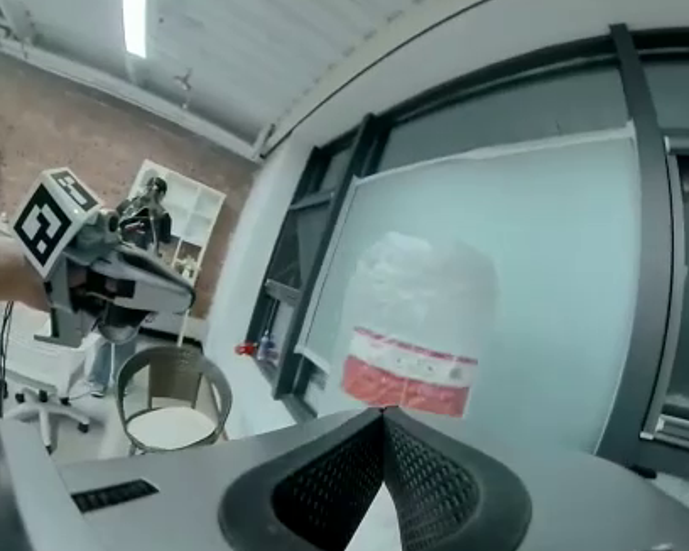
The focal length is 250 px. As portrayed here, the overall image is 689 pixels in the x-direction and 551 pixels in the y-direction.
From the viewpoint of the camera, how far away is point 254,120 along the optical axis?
283.8 centimetres

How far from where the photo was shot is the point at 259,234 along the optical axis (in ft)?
7.968

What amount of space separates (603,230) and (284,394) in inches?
75.62

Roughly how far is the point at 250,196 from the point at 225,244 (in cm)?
66.8

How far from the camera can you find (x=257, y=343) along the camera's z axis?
2.455 metres

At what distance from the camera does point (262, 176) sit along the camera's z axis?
2885 mm

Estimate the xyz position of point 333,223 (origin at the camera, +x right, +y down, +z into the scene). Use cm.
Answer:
(-7.9, -35.1, 174.2)

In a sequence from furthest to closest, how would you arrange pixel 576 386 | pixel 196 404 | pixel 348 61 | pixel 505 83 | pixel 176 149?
pixel 176 149 > pixel 348 61 > pixel 196 404 > pixel 505 83 > pixel 576 386

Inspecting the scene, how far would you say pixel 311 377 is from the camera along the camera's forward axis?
67.20 inches

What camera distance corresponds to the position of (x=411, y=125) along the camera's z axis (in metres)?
1.591

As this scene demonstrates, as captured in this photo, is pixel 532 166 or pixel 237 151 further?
pixel 237 151

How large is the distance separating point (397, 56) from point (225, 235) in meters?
2.746

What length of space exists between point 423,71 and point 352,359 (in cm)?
165.6

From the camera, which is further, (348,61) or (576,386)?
(348,61)

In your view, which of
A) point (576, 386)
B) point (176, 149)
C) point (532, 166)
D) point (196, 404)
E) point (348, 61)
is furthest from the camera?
point (176, 149)

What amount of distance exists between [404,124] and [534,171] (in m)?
1.188

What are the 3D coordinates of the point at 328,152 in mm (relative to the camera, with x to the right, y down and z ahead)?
(-193, -1248, 2503)

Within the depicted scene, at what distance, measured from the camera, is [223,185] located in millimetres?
3081

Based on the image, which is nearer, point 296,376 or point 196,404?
point 196,404

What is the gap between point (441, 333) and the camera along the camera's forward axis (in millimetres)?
312

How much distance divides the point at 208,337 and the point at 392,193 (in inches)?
103.14

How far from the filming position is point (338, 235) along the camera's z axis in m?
1.735

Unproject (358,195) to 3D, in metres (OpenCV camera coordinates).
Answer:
(0.087, -0.542, 1.689)
